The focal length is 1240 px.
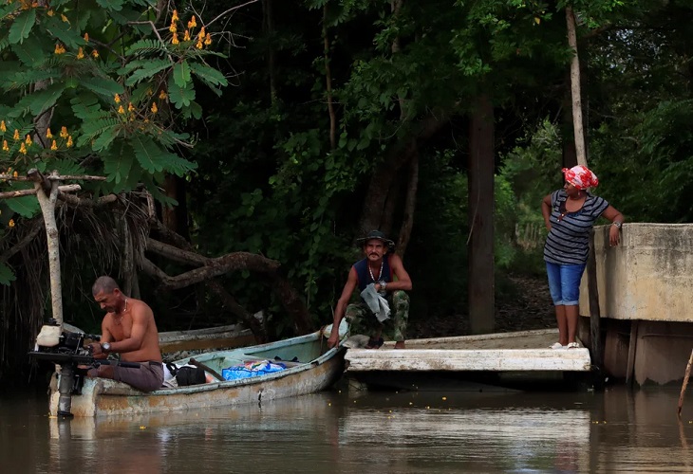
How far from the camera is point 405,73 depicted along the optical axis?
1380cm

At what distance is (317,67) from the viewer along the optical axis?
16.2 meters

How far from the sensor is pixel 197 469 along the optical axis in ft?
24.8

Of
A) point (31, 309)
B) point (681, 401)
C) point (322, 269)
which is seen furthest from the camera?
point (322, 269)

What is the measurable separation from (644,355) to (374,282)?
2818 millimetres

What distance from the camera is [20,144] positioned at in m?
11.0

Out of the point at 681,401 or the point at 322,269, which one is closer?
the point at 681,401

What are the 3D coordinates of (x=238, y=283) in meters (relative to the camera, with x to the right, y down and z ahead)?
(-1.46, 0.63, 16.78)

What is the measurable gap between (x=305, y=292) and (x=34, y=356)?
21.8 feet

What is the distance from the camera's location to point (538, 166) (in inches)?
1014

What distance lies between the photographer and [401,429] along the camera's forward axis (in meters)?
9.43

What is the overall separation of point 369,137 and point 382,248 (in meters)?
2.80

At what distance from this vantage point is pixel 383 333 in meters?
13.4

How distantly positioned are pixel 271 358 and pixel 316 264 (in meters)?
2.74

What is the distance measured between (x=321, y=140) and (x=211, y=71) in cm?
580

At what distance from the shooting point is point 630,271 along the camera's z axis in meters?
11.7

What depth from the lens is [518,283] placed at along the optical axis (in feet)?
75.5

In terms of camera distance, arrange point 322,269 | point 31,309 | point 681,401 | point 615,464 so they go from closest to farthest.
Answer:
1. point 615,464
2. point 681,401
3. point 31,309
4. point 322,269

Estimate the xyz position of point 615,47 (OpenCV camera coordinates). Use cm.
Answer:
(366, -257, 1689)

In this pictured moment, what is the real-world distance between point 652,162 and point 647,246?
5.39 m

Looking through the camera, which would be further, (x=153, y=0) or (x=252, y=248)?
(x=252, y=248)

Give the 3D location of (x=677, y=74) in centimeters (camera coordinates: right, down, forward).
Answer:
(476, -234, 1786)

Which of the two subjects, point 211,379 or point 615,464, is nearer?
point 615,464
